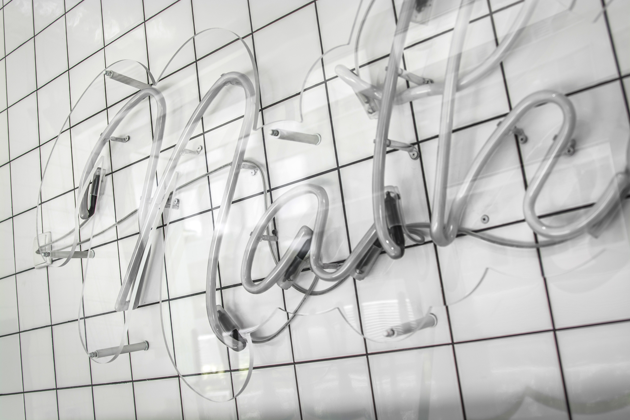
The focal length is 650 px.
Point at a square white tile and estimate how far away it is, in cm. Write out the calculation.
Pixel: (493, 286)
Opposite edges: (454, 242), (533, 330)
Size in pixels = √((533 - 454)² + (330 - 242)²) = 118 px
Real size ≈ 10.8 cm
Distance = focal length × real size / size in pixels = 650 × 10.8 / 118 = 59.5 cm
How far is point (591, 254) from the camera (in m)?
0.537
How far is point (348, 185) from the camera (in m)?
0.656
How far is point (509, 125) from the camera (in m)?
0.563
